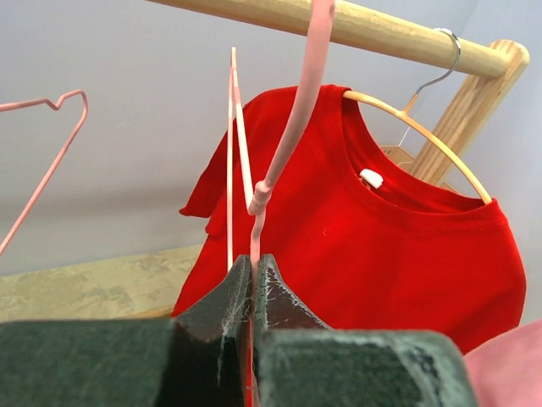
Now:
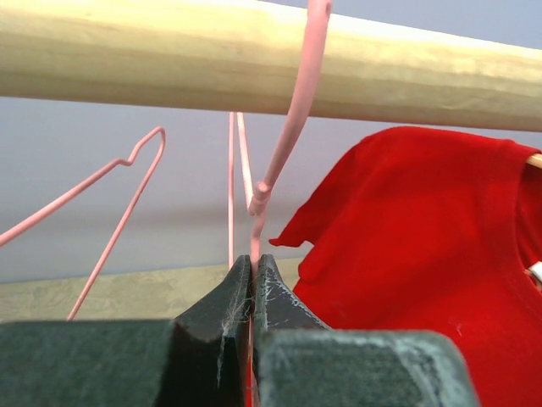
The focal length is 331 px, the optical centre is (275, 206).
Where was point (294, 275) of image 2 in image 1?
hidden
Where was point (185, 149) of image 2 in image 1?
[91, 133]
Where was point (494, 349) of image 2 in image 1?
[348, 242]
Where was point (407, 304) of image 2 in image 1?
[290, 230]
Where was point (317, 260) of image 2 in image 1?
[219, 216]
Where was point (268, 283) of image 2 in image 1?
on the gripper
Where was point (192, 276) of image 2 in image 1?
[108, 267]
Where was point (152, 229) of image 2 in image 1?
[61, 218]
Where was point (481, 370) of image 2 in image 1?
[343, 261]
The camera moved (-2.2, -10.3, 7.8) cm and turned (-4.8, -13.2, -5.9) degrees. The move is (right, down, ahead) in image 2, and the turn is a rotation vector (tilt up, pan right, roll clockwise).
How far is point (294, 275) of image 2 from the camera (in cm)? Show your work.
In image 1: hidden, so can't triangulate
Depth by eye ≈ 71.4 cm
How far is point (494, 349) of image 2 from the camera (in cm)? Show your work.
In image 1: (348, 242)
Lens distortion: small
Without the rotation = (348, 242) rotated by (4.8, 13.2, 5.9) degrees = (430, 228)
Disparity in y = 228 - 349 = -121 px
Pixels from centre = 228 - 206 = 22 px
Depth = (focal length × move down - pixels from centre × move ahead) / disparity = (331 × (-10.3) - 22 × 7.8) / (-121) = (-3409.3 - 171.6) / (-121) = -3580.9 / (-121) = 29.6 cm
